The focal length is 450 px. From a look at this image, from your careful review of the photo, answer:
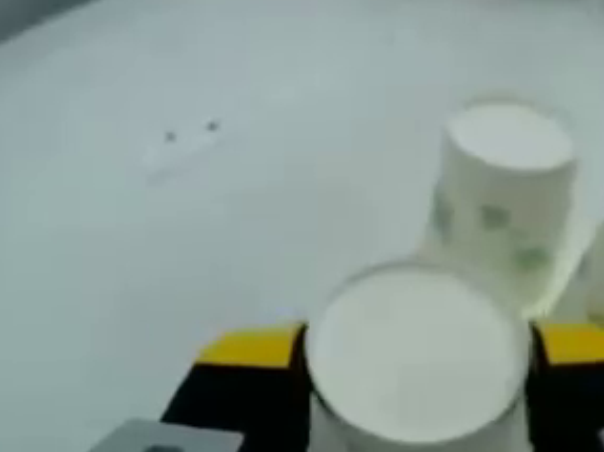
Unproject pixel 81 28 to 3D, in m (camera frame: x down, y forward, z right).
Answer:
(-0.280, 0.597, -0.367)

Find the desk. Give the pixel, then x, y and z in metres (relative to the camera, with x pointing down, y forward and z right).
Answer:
[66, 249], at (0.022, 0.260, -0.153)

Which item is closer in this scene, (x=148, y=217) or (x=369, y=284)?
(x=369, y=284)

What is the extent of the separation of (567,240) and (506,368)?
0.156m

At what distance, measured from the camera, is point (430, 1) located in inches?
18.95

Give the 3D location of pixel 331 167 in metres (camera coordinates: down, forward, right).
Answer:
(-0.037, 0.280, 0.019)

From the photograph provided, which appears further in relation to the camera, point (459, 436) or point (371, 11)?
point (371, 11)

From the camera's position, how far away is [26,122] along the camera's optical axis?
392 millimetres

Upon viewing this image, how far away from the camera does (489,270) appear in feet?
0.541

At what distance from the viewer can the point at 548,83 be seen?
0.318 meters

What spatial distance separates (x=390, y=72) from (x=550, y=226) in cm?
24.9

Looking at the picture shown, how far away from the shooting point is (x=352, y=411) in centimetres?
8.8

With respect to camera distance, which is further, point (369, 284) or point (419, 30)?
point (419, 30)

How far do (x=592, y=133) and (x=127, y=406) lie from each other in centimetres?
33.1

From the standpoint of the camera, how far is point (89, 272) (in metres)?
0.245

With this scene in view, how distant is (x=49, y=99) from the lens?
1.375 ft

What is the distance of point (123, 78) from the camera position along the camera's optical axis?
42.4cm

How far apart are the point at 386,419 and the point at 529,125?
4.91 inches
